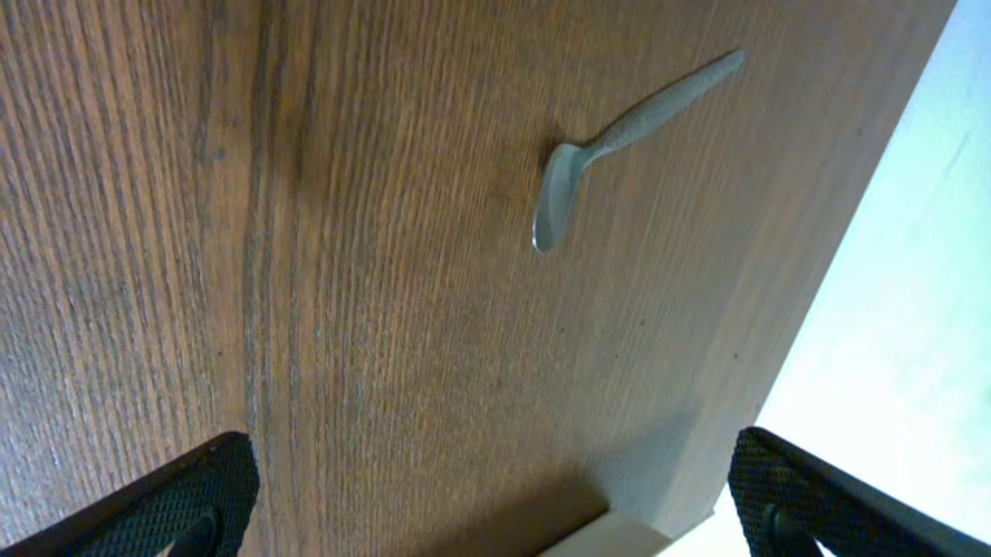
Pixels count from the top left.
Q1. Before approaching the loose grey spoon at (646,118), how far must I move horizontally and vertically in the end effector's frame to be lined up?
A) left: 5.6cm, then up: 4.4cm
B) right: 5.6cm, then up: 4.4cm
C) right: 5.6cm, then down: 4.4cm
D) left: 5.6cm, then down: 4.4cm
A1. B)

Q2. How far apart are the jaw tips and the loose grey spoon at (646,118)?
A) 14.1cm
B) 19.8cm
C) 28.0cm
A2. A)

